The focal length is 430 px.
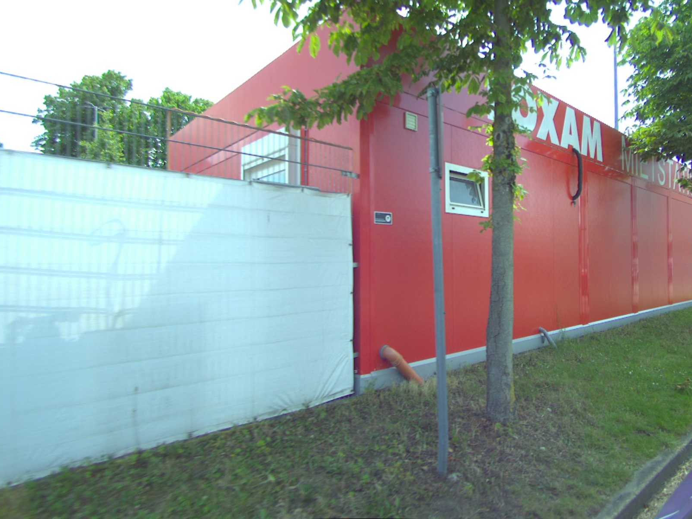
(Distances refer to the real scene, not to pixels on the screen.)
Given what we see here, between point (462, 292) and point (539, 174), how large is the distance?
2385 millimetres

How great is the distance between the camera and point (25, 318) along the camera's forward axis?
245 cm

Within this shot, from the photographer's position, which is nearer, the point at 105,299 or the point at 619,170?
the point at 105,299

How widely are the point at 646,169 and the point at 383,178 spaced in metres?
7.86

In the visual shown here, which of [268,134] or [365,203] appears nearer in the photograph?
[268,134]

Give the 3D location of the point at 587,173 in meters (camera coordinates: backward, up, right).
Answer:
(-7.00, 1.38, 4.05)

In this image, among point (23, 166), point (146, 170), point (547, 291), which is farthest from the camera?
point (547, 291)

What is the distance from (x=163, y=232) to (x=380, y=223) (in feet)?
6.47

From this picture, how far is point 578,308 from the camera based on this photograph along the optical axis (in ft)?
22.2

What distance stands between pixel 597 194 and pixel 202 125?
6852 millimetres

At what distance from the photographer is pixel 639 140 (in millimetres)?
8046

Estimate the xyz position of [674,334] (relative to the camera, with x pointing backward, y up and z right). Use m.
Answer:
(-6.99, -1.22, 5.52)

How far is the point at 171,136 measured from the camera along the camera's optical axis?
2969 millimetres

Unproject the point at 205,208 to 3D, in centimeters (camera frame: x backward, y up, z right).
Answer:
(-309, 35, -99)

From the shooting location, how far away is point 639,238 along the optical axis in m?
8.51

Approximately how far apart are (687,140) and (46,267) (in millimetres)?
8976

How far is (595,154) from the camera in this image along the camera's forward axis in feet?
23.7

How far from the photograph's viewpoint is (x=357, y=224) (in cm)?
404

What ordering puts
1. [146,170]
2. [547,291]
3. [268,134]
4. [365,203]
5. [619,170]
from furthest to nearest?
[619,170] > [547,291] > [365,203] > [268,134] > [146,170]

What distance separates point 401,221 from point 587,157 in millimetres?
4567

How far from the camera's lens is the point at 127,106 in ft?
9.16

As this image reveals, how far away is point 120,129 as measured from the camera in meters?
2.76

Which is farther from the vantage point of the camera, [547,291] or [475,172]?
[547,291]
